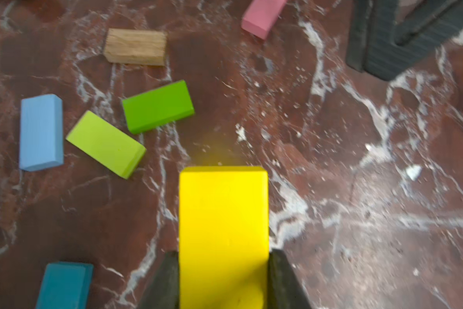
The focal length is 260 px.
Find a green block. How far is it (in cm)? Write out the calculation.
Location: (95, 137)
Endpoints: (76, 124), (137, 164)
Size in pixels = sqrt((137 - 76)^2 + (164 - 124)^2) = 73 px
Real size: about 6.5 cm
Distance = focal length * real size / size in pixels = 260 * 6.5 / 73 = 23.2 cm
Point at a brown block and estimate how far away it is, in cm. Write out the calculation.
Location: (132, 47)
Endpoints: (105, 44), (164, 48)
Size in pixels = sqrt((164 - 105)^2 + (48 - 44)^2) = 59 px
Real size: about 6.0 cm
Distance = focal length * real size / size in pixels = 260 * 6.0 / 59 = 26.4 cm
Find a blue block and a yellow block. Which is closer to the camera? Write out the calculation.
Blue block: pixel (41, 128), depth: about 23.2 cm
Yellow block: pixel (223, 256), depth: about 8.7 cm
Comparison: 8.7 < 23.2
Closer to the camera: yellow block
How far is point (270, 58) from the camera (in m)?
0.28
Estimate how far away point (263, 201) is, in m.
0.09
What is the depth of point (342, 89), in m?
0.27
